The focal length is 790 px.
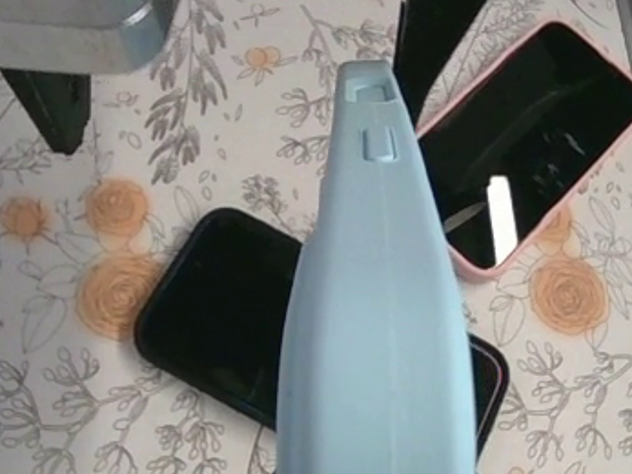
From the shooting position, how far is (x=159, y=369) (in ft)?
1.066

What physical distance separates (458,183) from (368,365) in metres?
0.327

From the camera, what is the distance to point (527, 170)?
1.254 feet

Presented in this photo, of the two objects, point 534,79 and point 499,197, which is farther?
point 534,79

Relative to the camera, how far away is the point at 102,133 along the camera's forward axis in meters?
0.367

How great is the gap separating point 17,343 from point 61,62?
0.787 ft

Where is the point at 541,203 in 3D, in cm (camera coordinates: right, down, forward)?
(11.0, -1.6, 37.7)

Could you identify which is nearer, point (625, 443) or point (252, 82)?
point (625, 443)

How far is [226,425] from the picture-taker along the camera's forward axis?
0.327m

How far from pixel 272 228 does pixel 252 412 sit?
0.262 ft

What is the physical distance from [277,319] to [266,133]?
0.312 feet

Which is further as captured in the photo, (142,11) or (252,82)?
(252,82)

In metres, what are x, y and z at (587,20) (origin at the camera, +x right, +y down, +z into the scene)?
(0.153, -0.122, 0.433)

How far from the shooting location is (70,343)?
33.1 cm

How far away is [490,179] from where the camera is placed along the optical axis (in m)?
0.377

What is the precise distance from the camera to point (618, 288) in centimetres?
37.5

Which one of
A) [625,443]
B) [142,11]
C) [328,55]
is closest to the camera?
[142,11]

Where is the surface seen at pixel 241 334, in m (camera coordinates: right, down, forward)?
(-0.030, 0.040, 0.332)

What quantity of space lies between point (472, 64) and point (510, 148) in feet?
0.183

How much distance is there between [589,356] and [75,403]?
226 mm

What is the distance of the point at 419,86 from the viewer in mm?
181

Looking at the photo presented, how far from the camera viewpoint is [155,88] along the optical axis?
0.380 metres

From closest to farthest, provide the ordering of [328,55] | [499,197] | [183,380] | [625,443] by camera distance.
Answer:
1. [183,380]
2. [625,443]
3. [499,197]
4. [328,55]
